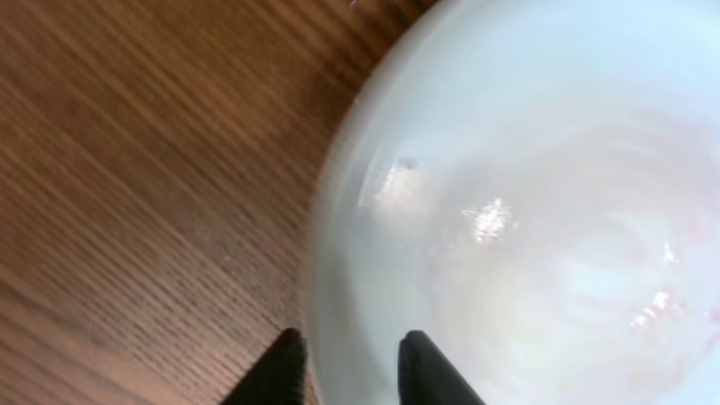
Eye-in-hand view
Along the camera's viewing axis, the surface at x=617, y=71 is 0.136 m out.
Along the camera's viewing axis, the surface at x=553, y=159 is 0.142 m out.
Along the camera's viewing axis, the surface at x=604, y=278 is 0.149 m out.
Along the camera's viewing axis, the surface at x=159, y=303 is 0.156 m out.
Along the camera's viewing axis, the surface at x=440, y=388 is 0.069 m out.
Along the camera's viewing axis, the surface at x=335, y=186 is 0.140 m out.
